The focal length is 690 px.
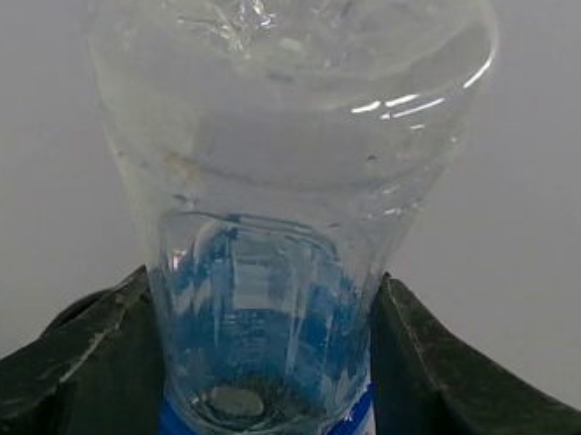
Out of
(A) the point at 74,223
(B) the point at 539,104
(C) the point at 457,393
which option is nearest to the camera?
(C) the point at 457,393

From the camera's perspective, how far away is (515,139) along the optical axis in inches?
17.01

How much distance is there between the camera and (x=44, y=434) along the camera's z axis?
7.5cm

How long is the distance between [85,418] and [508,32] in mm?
381

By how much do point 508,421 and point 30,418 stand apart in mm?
50

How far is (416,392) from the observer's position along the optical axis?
0.09 m

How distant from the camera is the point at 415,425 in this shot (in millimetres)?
90

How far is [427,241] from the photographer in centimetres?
45.9

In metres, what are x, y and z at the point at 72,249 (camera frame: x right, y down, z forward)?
(-0.147, 0.022, 0.468)

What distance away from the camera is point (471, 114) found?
422 mm

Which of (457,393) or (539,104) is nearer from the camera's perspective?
(457,393)

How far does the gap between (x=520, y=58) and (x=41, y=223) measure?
32.5 centimetres

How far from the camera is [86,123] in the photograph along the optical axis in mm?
436

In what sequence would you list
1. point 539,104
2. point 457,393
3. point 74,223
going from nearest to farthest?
point 457,393, point 539,104, point 74,223

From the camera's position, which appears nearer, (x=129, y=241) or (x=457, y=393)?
(x=457, y=393)

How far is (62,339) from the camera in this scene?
103 mm

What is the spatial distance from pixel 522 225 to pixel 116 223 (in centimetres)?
26.8

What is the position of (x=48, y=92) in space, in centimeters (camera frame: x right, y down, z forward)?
(-15.1, -7.8, 42.9)

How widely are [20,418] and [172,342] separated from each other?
6.9 cm

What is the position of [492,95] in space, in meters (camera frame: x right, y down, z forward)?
(0.124, -0.075, 0.422)

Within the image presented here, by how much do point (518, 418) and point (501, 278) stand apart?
1.354 feet

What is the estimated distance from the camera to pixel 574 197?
44.5 cm
